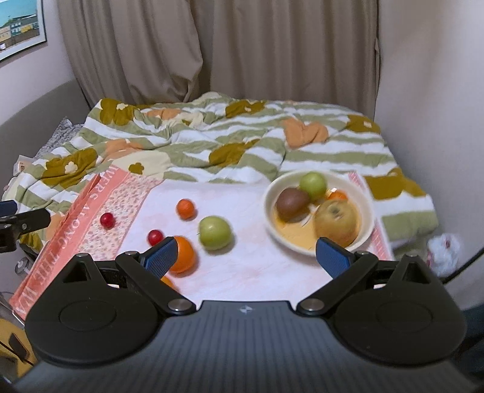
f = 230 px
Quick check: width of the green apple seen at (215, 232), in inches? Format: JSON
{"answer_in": 2.1}
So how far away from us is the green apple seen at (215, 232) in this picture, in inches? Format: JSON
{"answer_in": 13.2}
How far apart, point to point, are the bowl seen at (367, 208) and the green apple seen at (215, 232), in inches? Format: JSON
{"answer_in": 10.5}
